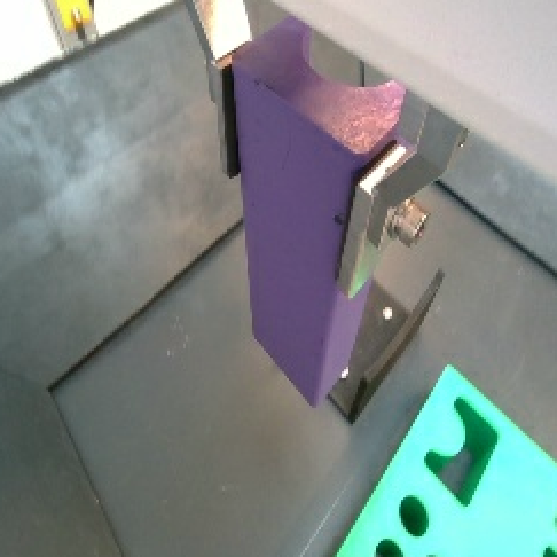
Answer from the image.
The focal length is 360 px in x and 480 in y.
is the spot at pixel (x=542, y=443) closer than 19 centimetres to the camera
nope
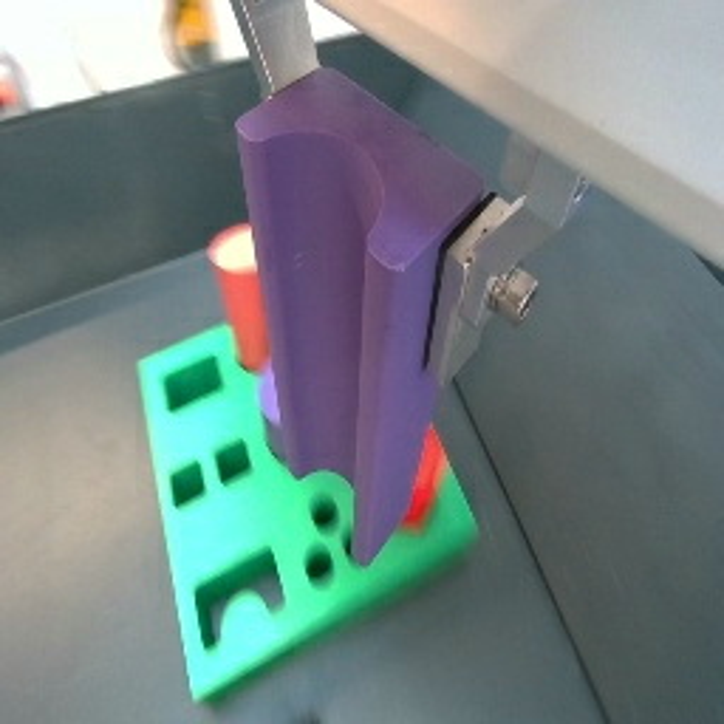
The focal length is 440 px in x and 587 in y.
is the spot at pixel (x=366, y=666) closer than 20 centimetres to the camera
nope
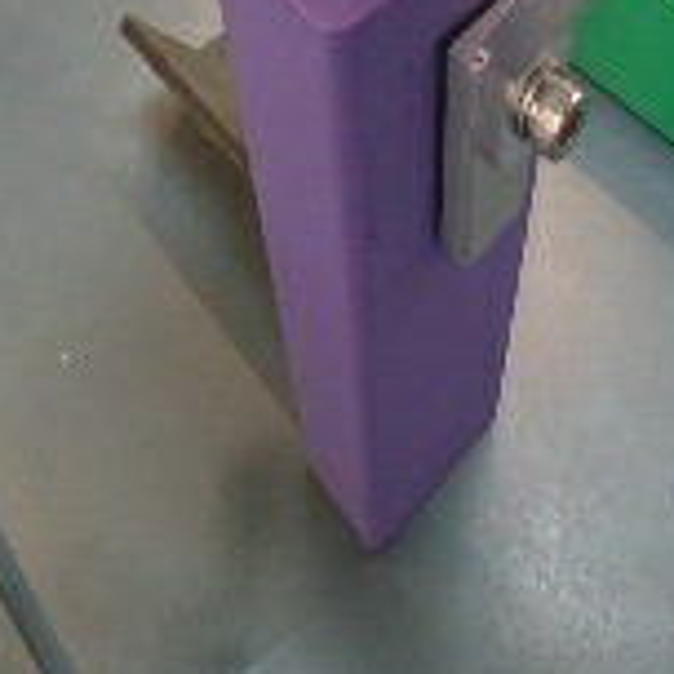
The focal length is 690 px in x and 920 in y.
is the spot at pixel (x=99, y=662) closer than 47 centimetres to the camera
yep
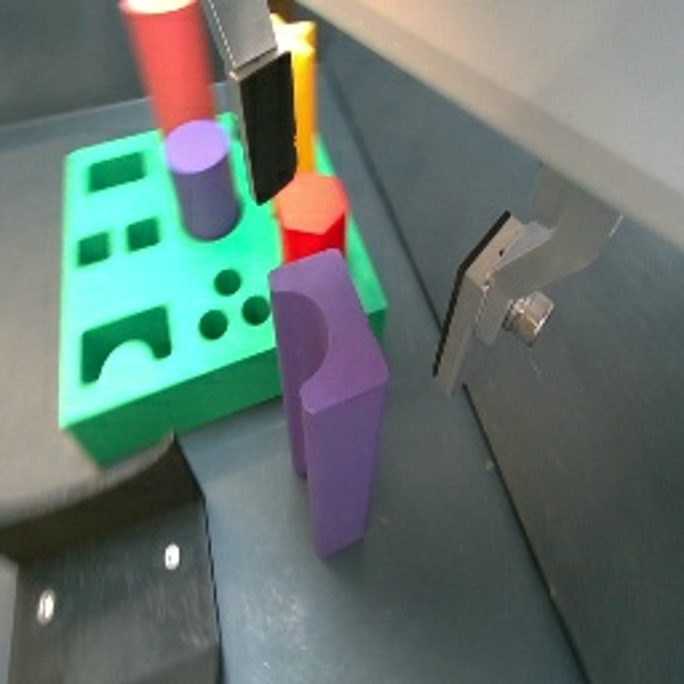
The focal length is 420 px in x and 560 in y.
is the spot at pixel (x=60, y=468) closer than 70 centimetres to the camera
yep
